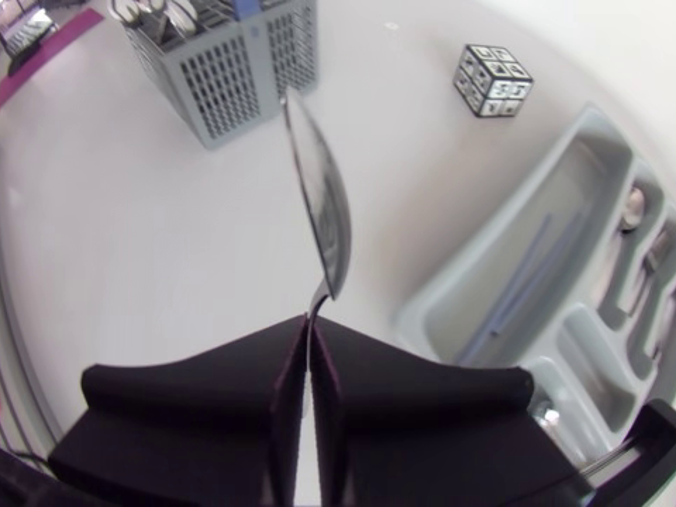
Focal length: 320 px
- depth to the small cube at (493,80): 26 cm.
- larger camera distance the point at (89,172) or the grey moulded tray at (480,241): The point at (89,172).
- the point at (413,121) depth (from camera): 30 cm.
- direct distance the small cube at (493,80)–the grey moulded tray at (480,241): 18 cm.
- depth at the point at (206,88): 22 cm.
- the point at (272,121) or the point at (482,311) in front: The point at (482,311).
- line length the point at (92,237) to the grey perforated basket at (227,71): 20 cm.
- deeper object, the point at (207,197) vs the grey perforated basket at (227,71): The point at (207,197).
